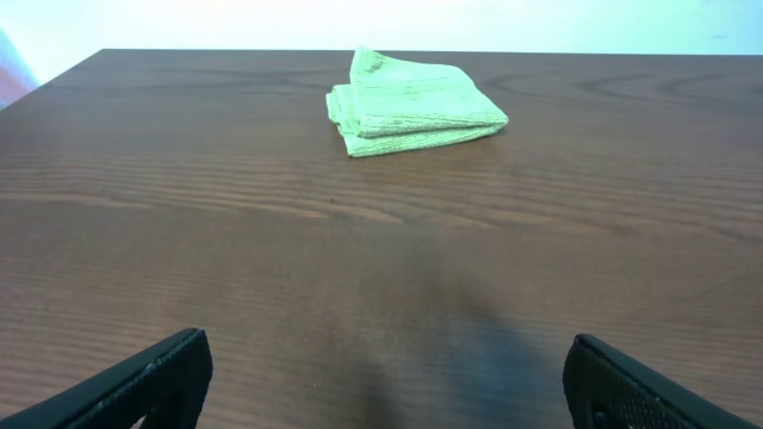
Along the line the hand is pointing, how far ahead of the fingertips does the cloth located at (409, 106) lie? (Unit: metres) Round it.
around 0.31 metres
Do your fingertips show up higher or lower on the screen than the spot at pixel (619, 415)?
higher
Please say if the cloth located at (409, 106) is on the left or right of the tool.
right
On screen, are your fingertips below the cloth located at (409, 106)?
yes
